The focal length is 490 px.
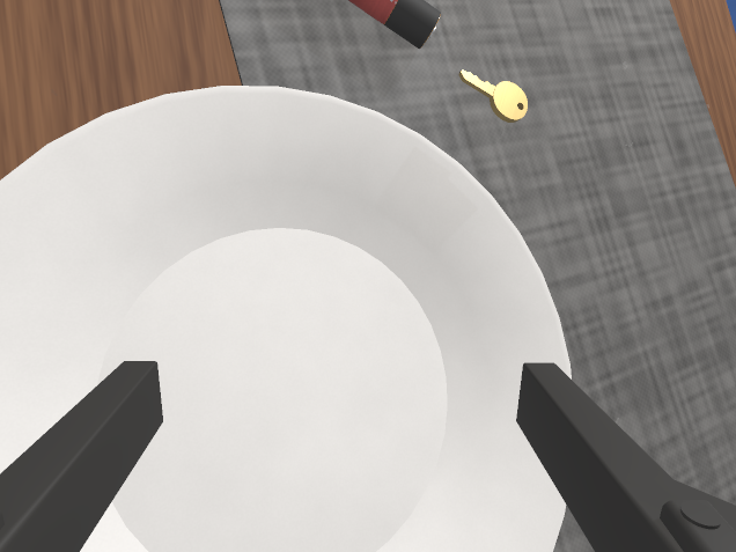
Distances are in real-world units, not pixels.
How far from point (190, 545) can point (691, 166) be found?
1.078ft

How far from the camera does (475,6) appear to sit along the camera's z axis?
257 mm

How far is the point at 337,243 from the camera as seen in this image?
0.201 metres

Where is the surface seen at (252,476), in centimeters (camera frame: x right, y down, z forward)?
(-4.1, 7.2, 17.4)

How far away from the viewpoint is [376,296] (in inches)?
8.01

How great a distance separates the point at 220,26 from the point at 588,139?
0.197 m

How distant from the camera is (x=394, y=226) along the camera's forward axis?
207 mm

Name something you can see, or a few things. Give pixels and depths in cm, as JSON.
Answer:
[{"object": "key", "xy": [500, 96], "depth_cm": 24.8}, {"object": "plate", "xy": [260, 323], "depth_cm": 18.5}]

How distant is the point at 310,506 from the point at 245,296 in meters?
0.081

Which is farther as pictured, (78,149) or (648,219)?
(648,219)

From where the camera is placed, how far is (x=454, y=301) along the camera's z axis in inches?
8.32

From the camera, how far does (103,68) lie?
7.34 inches

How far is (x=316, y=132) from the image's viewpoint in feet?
0.626

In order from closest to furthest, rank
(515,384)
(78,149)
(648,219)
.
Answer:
1. (78,149)
2. (515,384)
3. (648,219)

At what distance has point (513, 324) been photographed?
8.29 inches

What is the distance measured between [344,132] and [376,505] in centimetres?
14.6

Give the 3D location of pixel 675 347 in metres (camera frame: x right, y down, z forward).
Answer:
(0.166, 0.039, 0.265)
